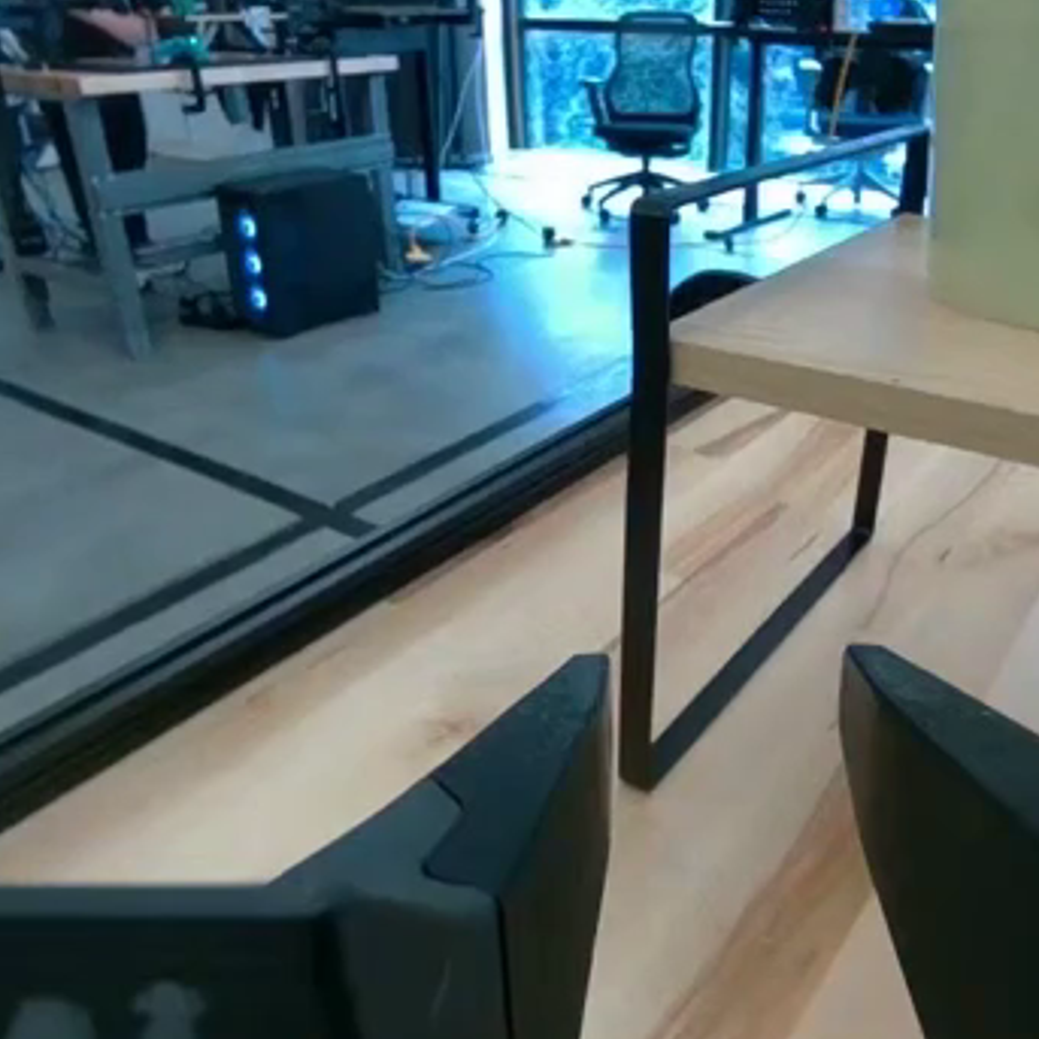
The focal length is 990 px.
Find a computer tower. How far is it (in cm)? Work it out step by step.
Position in the image: (301, 219)
Endpoints: (227, 268), (384, 235)
Apparent size = √((384 - 227)² + (268 - 235)²) = 160 px
Actual size ≈ 52.9 cm
Depth = focal length × actual size / apparent size = 990 × 52.9 / 160 = 327.3 cm
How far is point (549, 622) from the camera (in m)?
0.398
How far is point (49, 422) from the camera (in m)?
2.677
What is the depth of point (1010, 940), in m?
0.068
